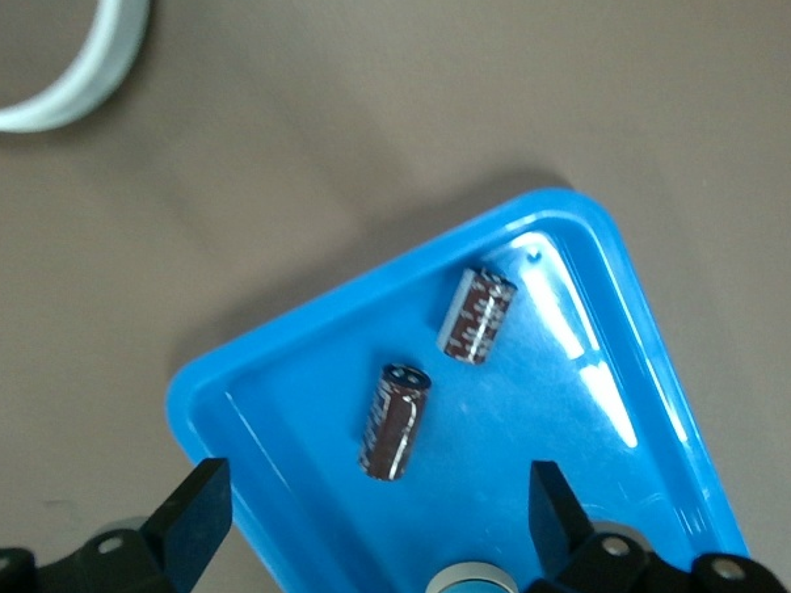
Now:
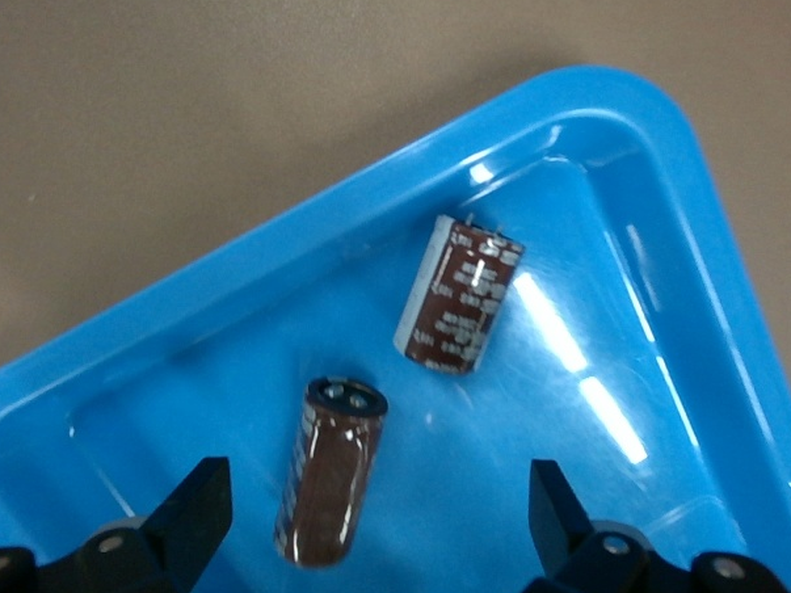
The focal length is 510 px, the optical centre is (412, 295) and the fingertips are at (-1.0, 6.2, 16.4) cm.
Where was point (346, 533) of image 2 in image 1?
[402, 459]
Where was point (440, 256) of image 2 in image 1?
[465, 295]
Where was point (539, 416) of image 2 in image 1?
[526, 391]
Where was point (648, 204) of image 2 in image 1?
[591, 265]
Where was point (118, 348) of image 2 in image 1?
[263, 349]
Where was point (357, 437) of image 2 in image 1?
[412, 400]
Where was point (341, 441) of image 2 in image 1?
[403, 403]
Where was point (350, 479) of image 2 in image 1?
[406, 426]
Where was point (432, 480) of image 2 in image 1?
[456, 430]
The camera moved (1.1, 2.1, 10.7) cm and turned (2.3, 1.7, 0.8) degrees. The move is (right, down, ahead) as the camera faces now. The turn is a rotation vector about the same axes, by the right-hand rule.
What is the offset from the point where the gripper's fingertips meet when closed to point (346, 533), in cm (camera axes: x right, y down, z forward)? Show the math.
In image 1: (402, 459)
Lens distortion: small
With the camera's turn undone = (402, 459) rotated by (-2.3, -1.7, -0.8) degrees = (389, 482)
Disparity in y = 482 - 533 = -51 px
Pixels from centre = 482 - 295 = 187 px
Depth = (focal length * move down - pixels from centre * move ahead) / disparity = (510 * 2.1 - 187 * 10.7) / (-51) = (1071 - 2000.9) / (-51) = -929.9 / (-51) = 18.2 cm
Right of the camera = (x - centre x) * depth / focal length = (346 - 412) * 18.2 / 510 = -2.4 cm
Down from the camera = (y - centre y) * depth / focal length = (533 - 295) * 18.2 / 510 = 8.5 cm
From the fingertips = (right, down, depth) - fingertips = (-2.4, 8.5, 18.2) - (-1.0, 6.2, 16.4) = (-1.4, 2.3, 1.8) cm
Would closing now pinch that exact spot? no
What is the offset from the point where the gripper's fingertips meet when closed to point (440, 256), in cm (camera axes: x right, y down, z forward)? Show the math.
In image 1: (465, 295)
Lens distortion: small
With the camera's turn undone = (465, 295) rotated by (-2.3, -1.7, -0.8) degrees = (450, 315)
Disparity in y = 315 - 256 = 59 px
Pixels from centre = 315 - 295 = 20 px
Depth = (focal length * move down - pixels from centre * move ahead) / disparity = (510 * 2.1 - 20 * 10.7) / 59 = (1071 - 214) / 59 = 857 / 59 = 14.5 cm
Right of the camera = (x - centre x) * depth / focal length = (440 - 412) * 14.5 / 510 = 0.8 cm
Down from the camera = (y - centre y) * depth / focal length = (256 - 295) * 14.5 / 510 = -1.1 cm
From the fingertips = (right, down, depth) - fingertips = (0.8, -1.1, 14.5) - (-1.0, 6.2, 16.4) = (1.8, -7.3, -1.9) cm
Would closing now pinch that exact spot? no
